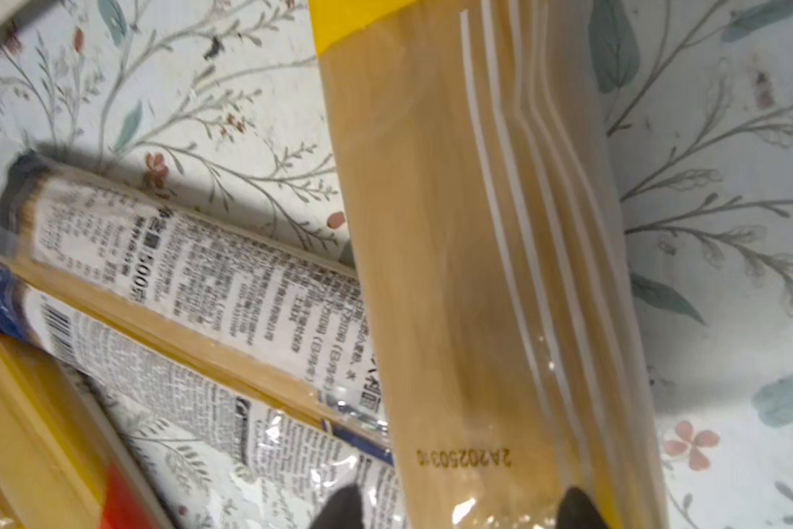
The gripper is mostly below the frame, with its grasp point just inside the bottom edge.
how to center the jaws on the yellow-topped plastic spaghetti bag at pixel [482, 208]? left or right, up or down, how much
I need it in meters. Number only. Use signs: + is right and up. (0.006, 0.045)
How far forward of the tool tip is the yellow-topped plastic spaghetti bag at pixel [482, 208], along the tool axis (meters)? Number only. 0.036
